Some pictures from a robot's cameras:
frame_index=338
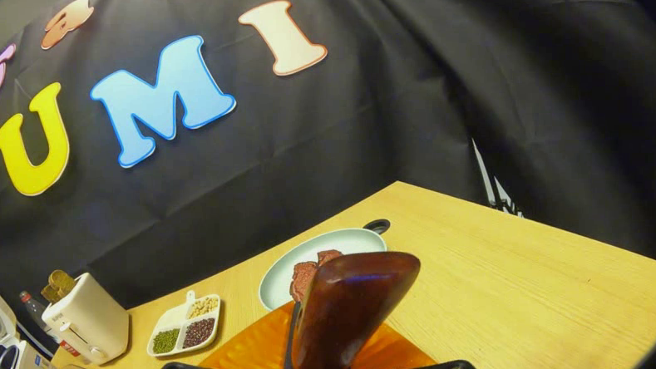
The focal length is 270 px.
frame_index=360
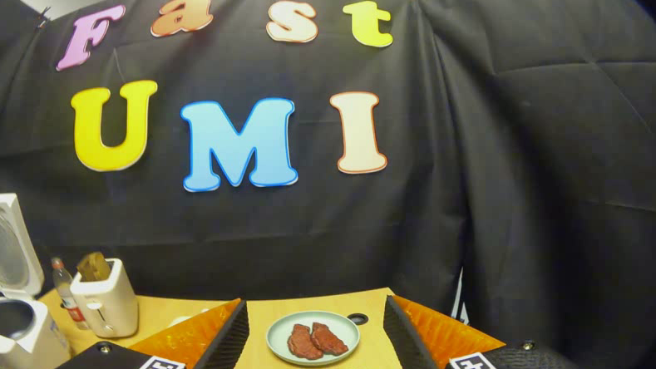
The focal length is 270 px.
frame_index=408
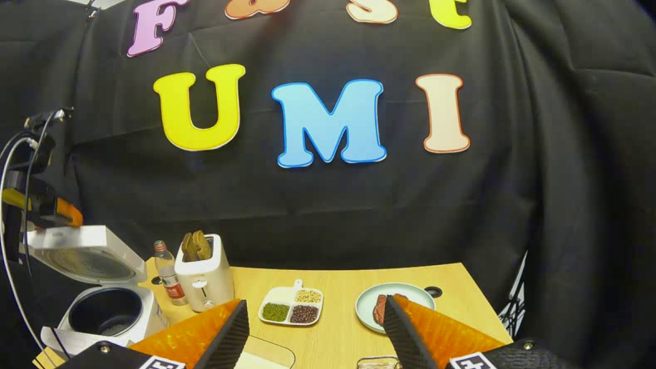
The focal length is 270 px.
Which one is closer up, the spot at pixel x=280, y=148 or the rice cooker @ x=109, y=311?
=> rice cooker @ x=109, y=311
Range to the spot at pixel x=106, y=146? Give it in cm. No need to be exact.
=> 76
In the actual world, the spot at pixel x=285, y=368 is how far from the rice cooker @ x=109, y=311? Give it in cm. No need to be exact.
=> 41
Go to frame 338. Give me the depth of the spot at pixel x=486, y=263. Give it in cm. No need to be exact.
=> 26
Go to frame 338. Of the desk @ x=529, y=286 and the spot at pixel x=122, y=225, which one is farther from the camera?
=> spot at pixel x=122, y=225
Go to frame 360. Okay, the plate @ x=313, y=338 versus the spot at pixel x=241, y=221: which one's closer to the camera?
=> plate @ x=313, y=338
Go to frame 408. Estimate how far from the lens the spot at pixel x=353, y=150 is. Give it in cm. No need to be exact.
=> 82
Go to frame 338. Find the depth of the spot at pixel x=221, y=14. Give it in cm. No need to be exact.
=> 56
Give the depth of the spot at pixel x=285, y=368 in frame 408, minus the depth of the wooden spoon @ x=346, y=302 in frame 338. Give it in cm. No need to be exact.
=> 32
